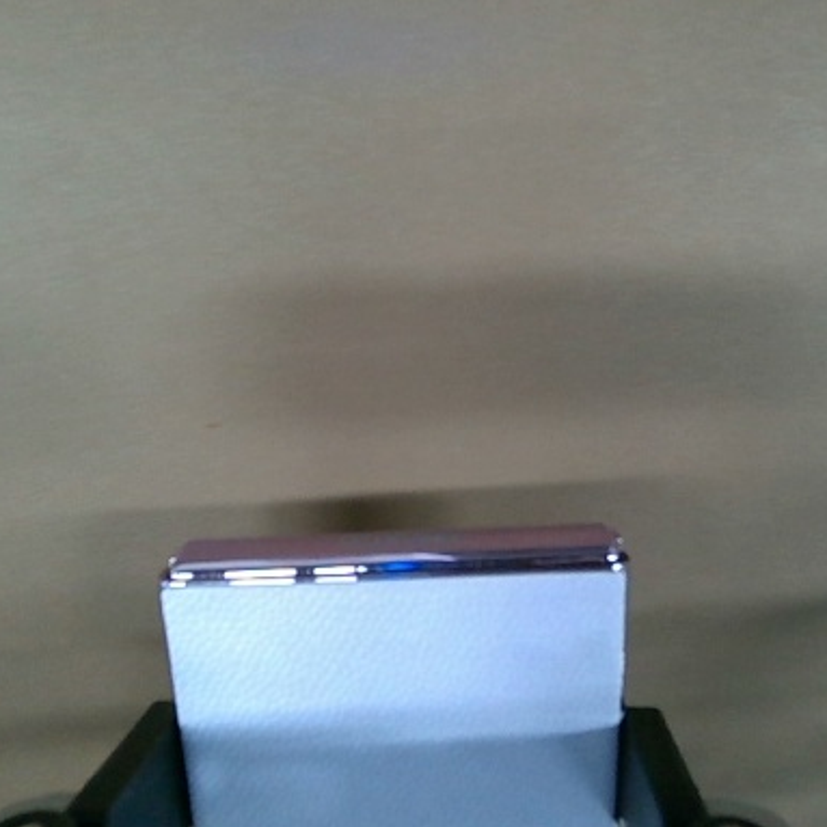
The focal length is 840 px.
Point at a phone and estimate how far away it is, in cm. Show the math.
Position in the image: (400, 700)
Edge pixels: (184, 736), (616, 736)
Size in the image = 616 - 184 = 432 px
Real size ≈ 7.2 cm
Distance from the camera = focal length · real size / size in the image = 840 · 7.2 / 432 = 14.0 cm
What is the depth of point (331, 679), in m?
0.136
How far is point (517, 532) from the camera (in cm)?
14.4
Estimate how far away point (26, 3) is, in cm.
15.9
